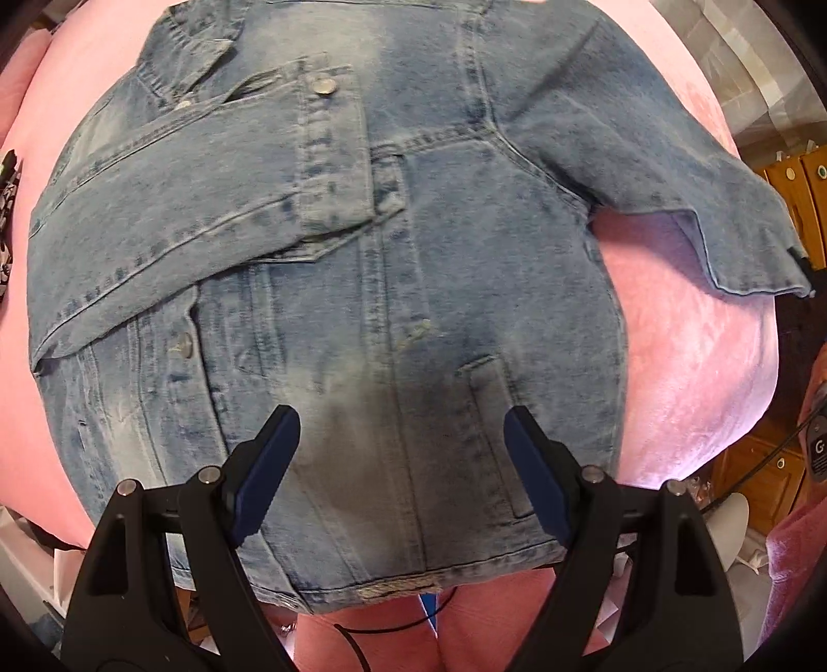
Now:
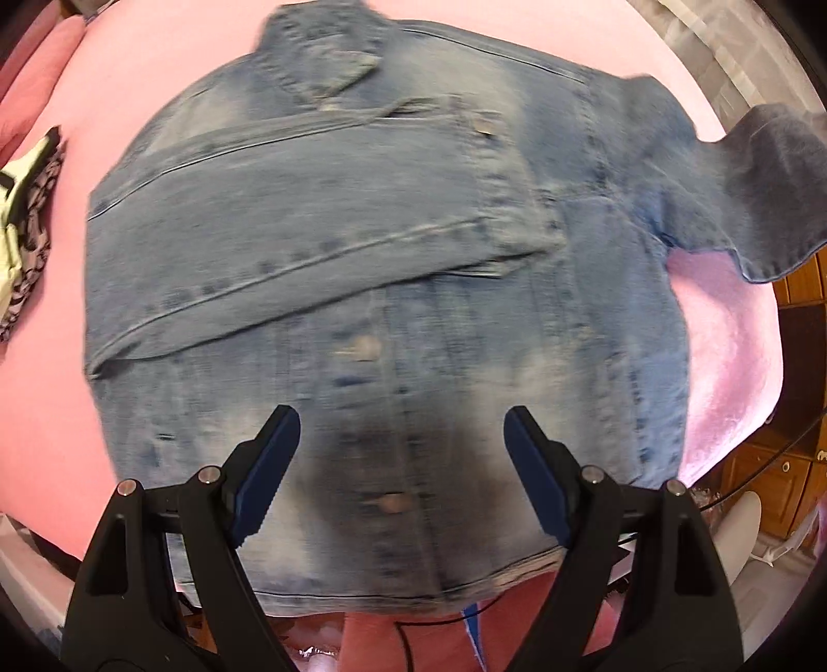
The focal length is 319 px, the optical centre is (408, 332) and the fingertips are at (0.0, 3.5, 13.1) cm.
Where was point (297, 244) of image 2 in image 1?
[138, 249]
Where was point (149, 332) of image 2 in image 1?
[59, 335]
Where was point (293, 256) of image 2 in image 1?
[135, 261]
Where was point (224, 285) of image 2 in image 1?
[97, 292]
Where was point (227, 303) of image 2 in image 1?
[99, 308]
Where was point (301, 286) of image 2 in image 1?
[140, 289]
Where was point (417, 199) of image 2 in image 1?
[232, 185]
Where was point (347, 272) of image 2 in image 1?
[167, 272]
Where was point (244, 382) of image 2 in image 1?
[117, 375]
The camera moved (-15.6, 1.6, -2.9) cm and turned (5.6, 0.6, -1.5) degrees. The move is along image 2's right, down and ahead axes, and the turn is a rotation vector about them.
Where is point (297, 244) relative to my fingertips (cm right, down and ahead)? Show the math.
Match in image 1: (138, 249)
Lens distortion: too large to triangulate
Estimated depth ≈ 21.2 cm
Right of the camera ≈ -7.9 cm
Down from the camera ≈ -6.3 cm
Offset = (right, down, depth) − fingertips = (-7.9, -6.3, 21.2) − (0.0, 3.5, 13.1) = (-7.9, -9.8, 8.1) cm
Between the fingers? no
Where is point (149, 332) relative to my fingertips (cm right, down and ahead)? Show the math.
Match in image 1: (59, 335)
Lens distortion: too large to triangulate
Estimated depth ≈ 20.5 cm
Right of the camera ≈ -22.2 cm
Down from the camera ≈ 0.0 cm
Offset = (right, down, depth) − fingertips = (-22.2, 0.0, 20.5) − (0.0, 3.5, 13.1) = (-22.2, -3.5, 7.4) cm
Between the fingers? no
